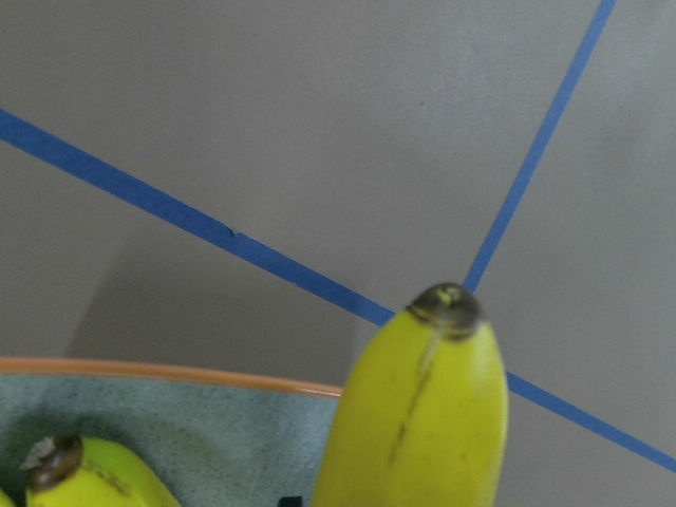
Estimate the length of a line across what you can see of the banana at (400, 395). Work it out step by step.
Actual span ≈ 4.4 cm
Endpoints: (342, 395), (507, 395)
Span in pixels = 507 - 342 = 165 px
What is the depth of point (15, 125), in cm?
17.9
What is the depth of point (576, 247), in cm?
31.1
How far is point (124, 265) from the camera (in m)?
0.201
